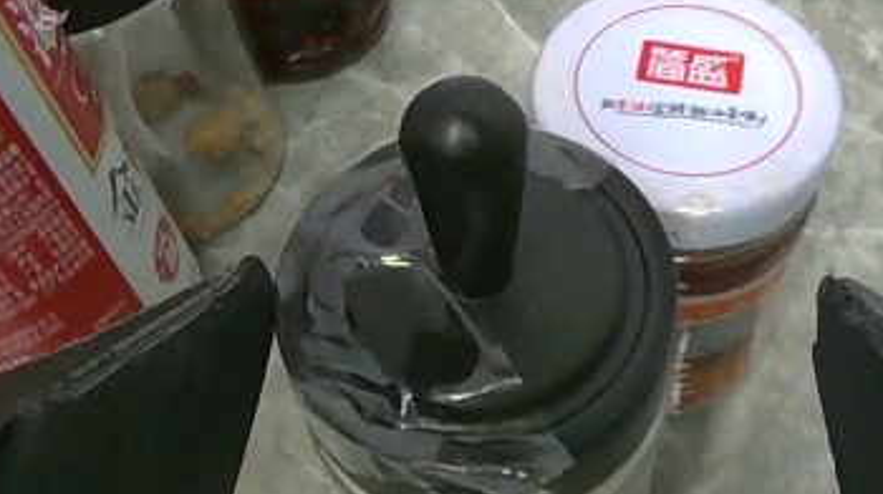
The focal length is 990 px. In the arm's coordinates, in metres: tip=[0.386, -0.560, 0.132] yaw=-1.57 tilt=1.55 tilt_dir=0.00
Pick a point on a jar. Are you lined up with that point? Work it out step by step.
Jar: at (687, 81)
Where the gripper would land if it went straight down: (540, 295)
Gap right in the image ≈ 0.026 m
Gap up in the image ≈ 0.057 m
Image right, in the arm's axes = (cos(yaw), sin(yaw)) = (cos(-1.57), sin(-1.57)) = (0.001, -1.000)
Image up, in the arm's axes = (-sin(yaw), cos(yaw)) = (1.000, 0.001)
Move = gap right × image right + gap up × image up = 0.026 × (0.001, -1.000) + 0.057 × (1.000, 0.001) = (0.057, -0.026) m
Goal = tip + move = (0.386, -0.560) + (0.057, -0.026) = (0.443, -0.586) m
Length of the move = √(0.057² + (-0.026)²) = 0.063 m
Lined up (within 0.02 m)? 0.063 ≥ 0.02, so no
